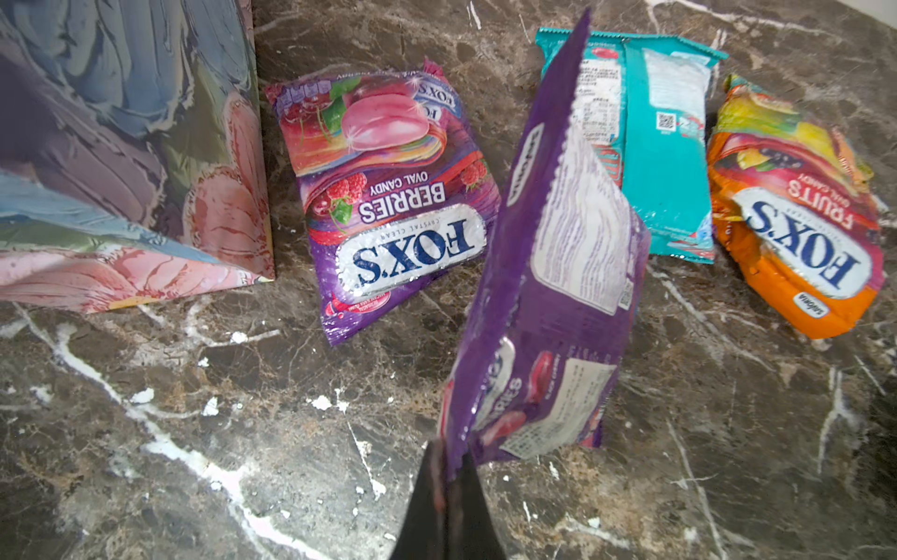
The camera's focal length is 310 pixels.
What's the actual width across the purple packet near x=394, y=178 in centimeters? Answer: Just about 11.6 cm.
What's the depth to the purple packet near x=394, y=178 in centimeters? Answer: The camera is 18.4 cm from the purple packet near x=394, y=178.
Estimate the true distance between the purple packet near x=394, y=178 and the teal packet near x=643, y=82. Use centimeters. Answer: approx 17.6 cm
